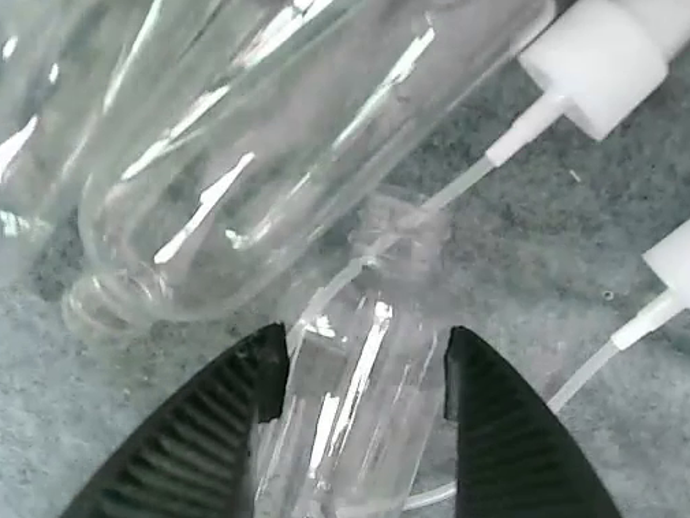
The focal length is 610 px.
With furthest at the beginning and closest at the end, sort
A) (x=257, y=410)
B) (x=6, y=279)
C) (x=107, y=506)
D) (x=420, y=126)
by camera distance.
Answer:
(x=6, y=279)
(x=420, y=126)
(x=257, y=410)
(x=107, y=506)

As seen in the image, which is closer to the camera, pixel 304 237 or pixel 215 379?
pixel 215 379

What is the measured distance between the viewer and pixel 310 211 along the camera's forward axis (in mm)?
148

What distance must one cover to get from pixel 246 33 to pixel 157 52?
21 millimetres

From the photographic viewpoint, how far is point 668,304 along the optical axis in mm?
141

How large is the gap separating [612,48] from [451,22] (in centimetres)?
3.5

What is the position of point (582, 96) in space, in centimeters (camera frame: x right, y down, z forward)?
(4.6, -3.2, 11.7)

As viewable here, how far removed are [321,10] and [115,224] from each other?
0.237 ft

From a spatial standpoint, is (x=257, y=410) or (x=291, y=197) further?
(x=291, y=197)

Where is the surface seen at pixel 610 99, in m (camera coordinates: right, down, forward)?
(0.051, -0.031, 0.117)

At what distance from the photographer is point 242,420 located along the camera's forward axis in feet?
0.350

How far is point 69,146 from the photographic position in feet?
0.498

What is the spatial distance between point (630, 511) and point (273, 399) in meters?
0.104

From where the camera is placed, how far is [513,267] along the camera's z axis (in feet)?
0.476

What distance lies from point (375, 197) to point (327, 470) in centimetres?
7.7

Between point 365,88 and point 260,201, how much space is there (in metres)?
0.037

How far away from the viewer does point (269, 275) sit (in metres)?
0.155

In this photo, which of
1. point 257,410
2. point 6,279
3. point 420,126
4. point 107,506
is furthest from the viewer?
point 6,279

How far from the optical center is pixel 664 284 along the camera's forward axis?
14.1cm

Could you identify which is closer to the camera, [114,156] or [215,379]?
[215,379]

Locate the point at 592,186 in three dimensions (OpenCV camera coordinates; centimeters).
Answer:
(5.6, -1.7, 13.8)

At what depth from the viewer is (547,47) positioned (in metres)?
0.119

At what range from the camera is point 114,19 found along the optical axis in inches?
5.58
